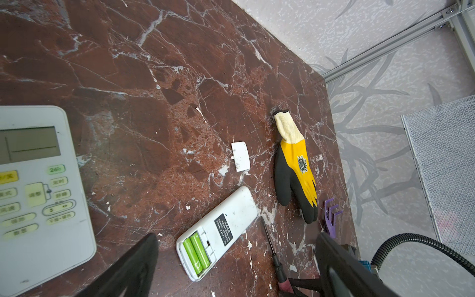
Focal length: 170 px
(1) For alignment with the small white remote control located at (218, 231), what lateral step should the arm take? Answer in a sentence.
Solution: The left/right displacement of the small white remote control located at (218, 231) relative to the tool tip is 2.3 centimetres left.
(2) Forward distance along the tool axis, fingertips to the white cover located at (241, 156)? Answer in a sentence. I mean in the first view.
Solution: Along the gripper's pointing direction, the white cover located at (241, 156) lies ahead of the fingertips by 19.8 centimetres.
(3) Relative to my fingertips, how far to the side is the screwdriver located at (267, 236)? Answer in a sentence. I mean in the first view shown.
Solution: The left-right offset of the screwdriver located at (267, 236) with respect to the end effector is 5.9 centimetres right.
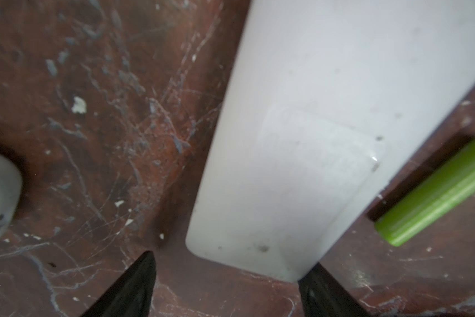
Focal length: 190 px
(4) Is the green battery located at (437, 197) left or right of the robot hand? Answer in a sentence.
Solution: Relative to the gripper, the green battery located at (437, 197) is on the right.
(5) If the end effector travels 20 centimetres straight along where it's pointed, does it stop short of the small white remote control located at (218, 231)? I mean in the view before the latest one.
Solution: nope
